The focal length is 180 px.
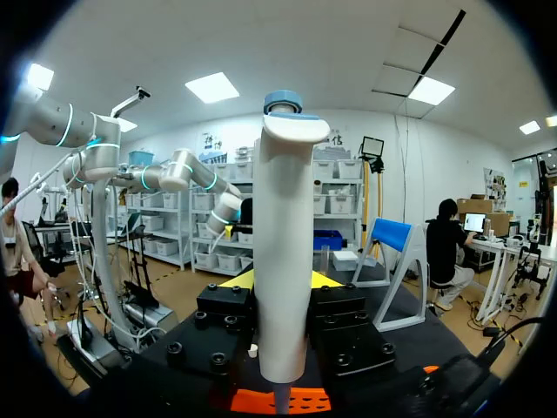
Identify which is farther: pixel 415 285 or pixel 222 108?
pixel 222 108

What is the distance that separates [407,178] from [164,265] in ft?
14.02

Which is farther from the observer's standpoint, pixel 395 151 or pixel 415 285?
pixel 395 151

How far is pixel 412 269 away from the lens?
230.4cm

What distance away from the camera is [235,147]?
291.0 cm

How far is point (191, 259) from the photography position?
8.080ft

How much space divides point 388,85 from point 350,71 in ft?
1.98

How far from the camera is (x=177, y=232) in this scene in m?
2.92

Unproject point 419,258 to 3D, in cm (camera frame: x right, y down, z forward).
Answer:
(31.0, 12.4, 31.8)

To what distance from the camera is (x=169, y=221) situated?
307.9cm

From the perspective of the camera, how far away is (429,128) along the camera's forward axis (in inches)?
91.57

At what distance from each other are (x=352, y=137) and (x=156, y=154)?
154.89 inches

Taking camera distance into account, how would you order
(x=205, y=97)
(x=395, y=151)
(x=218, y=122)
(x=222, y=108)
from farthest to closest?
(x=218, y=122) > (x=222, y=108) > (x=395, y=151) > (x=205, y=97)

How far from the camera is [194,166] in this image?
30.83 inches

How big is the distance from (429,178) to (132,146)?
660.0 cm

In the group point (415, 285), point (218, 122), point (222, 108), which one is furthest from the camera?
point (218, 122)

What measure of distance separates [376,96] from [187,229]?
369.3cm

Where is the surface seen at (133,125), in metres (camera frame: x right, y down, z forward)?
(-3.113, -1.626, 2.645)

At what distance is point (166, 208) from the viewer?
2509mm

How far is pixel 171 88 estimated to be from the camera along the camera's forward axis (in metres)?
1.87

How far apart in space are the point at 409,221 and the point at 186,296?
3294mm

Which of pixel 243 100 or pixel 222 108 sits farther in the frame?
pixel 222 108

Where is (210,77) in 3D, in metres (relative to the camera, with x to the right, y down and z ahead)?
(-0.894, -1.570, 1.760)
